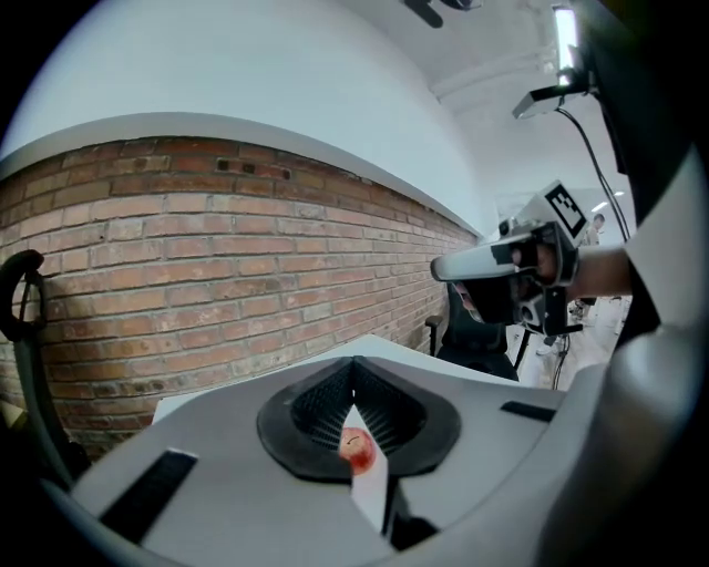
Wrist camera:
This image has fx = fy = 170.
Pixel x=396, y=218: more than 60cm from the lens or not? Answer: Yes.
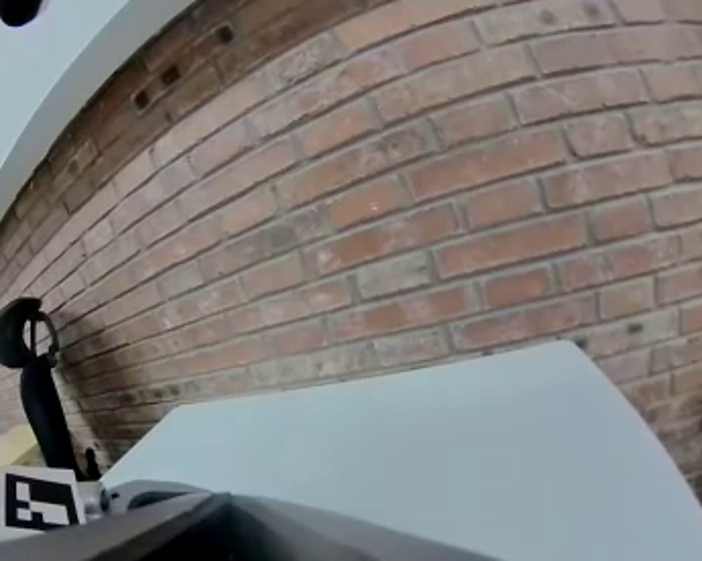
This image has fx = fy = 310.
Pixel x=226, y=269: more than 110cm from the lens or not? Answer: No.
